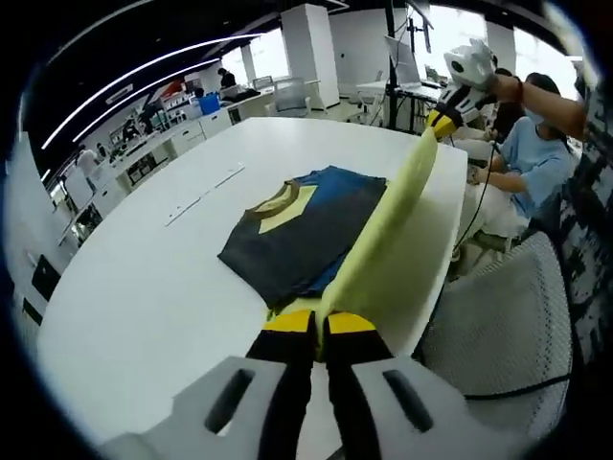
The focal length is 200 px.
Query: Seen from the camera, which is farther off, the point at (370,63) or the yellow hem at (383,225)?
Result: point at (370,63)
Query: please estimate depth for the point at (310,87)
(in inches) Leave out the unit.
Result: 123.7
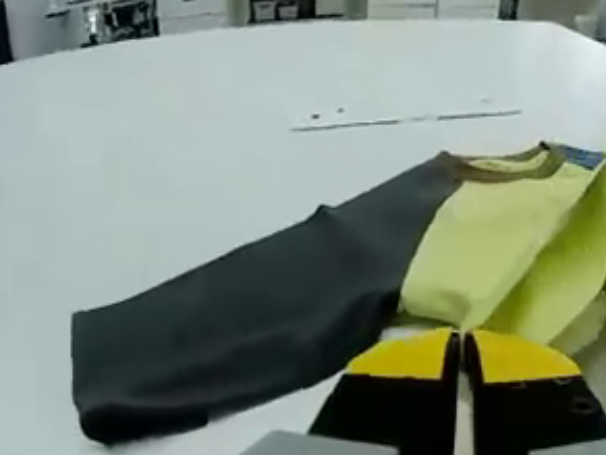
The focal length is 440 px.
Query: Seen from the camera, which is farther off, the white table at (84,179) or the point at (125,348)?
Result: white table at (84,179)
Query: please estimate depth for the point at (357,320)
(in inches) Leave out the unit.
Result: 10.4
